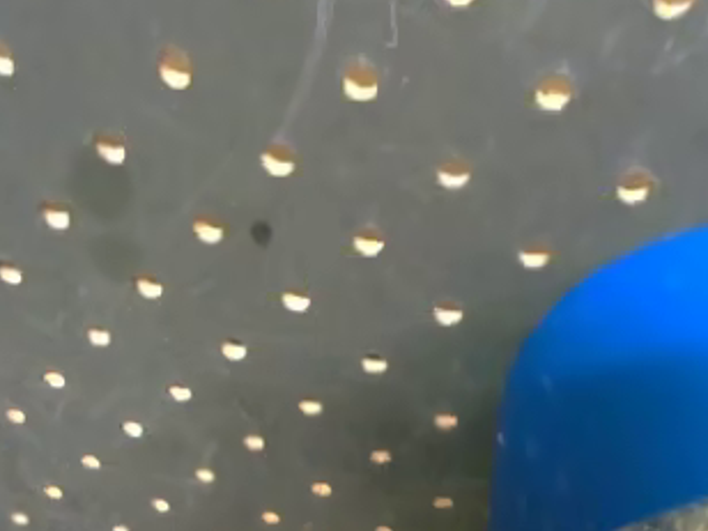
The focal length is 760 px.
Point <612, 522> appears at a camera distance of 2.8 inches.
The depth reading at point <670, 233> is 4.2 inches.
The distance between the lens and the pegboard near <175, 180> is 4.7 inches.
